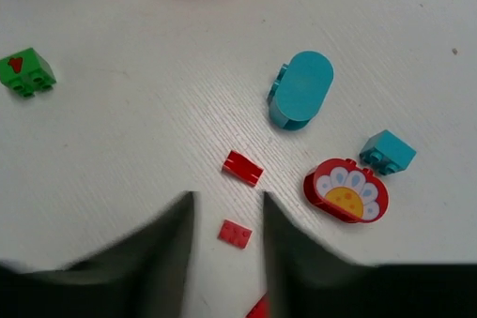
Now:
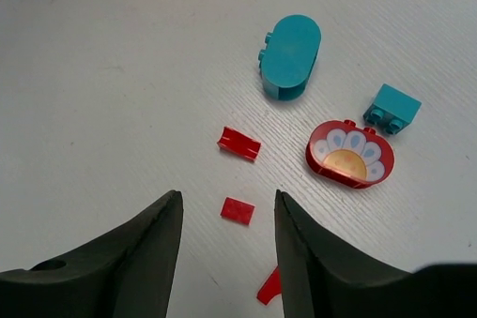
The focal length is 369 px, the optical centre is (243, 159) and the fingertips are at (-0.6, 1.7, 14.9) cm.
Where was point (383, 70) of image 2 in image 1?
[381, 114]
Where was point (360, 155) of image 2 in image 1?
[359, 194]
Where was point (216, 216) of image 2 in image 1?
[212, 237]
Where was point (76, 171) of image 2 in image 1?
[68, 175]
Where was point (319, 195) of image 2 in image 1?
[313, 225]
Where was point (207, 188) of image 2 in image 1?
[205, 208]
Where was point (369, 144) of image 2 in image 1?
[368, 185]
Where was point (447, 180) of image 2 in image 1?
[428, 223]
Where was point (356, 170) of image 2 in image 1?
[355, 208]
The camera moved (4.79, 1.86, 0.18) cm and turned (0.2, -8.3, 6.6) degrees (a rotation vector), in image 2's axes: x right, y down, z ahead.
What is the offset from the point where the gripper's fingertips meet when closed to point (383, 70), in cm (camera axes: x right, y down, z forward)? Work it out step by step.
Same point in image 1: (381, 114)
Lens distortion: small
Corrected for the turn = (381, 114) rotated by (-0.2, 8.3, -6.6) degrees = (439, 92)
Disparity in x = 439 - 383 = 56 px
Pixels from centre = 439 - 243 = 196 px
Depth = (focal length * move right - pixels from centre * move ahead) / disparity = (369 * 4.79 - 196 * 0.18) / 56 = (1767.51 - 35.28) / 56 = 1732.23 / 56 = 30.9 cm
Right of the camera = (x - centre x) * depth / focal length = (383 - 243) * 30.9 / 369 = 11.7 cm
Down from the camera = (y - centre y) * depth / focal length = (70 - 159) * 30.9 / 369 = -7.5 cm
From the fingertips = (right, down, depth) - fingertips = (11.7, -7.5, 30.9) - (-0.6, 1.7, 14.9) = (12.3, -9.2, 16.0) cm
Would closing now pinch that exact spot? no
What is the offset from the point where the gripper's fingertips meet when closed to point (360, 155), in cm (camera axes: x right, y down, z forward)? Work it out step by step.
Same point in image 1: (359, 194)
Lens distortion: small
Corrected for the turn = (359, 194) rotated by (-0.2, 8.3, -6.6) degrees = (425, 180)
Disparity in x = 425 - 360 = 65 px
Pixels from centre = 425 - 243 = 182 px
Depth = (focal length * move right - pixels from centre * move ahead) / disparity = (369 * 4.79 - 182 * 0.18) / 65 = (1767.51 - 32.76) / 65 = 1734.75 / 65 = 26.7 cm
Right of the camera = (x - centre x) * depth / focal length = (360 - 243) * 26.7 / 369 = 8.5 cm
Down from the camera = (y - centre y) * depth / focal length = (155 - 159) * 26.7 / 369 = -0.3 cm
From the fingertips = (right, down, depth) - fingertips = (8.5, -0.3, 26.7) - (-0.6, 1.7, 14.9) = (9.1, -2.0, 11.8) cm
Would closing now pinch that exact spot? no
